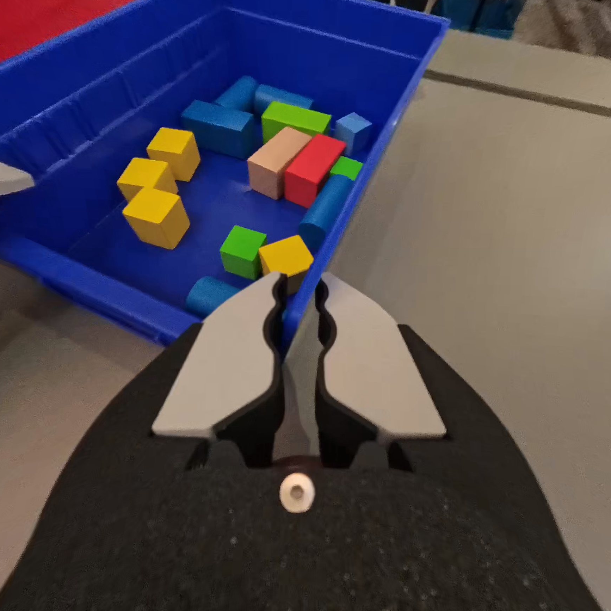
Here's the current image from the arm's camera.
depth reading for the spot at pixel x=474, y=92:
37.2 cm.
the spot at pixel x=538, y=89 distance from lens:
38.4 cm.
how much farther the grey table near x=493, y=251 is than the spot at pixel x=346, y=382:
17.7 cm.
